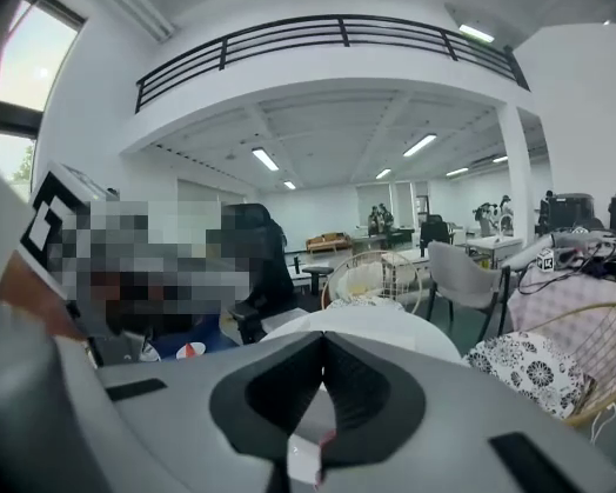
- What's the depth of the table at (368, 320) in this frame (meters)? Leave out the unit.
= 0.49
- Does the surface at (400, 272) lie farther from the camera than the surface at (266, 300)? Return a boolean.
= True
- Which is closest to the camera between the surface at (439, 225) and the surface at (268, 301)?
= surface at (268, 301)
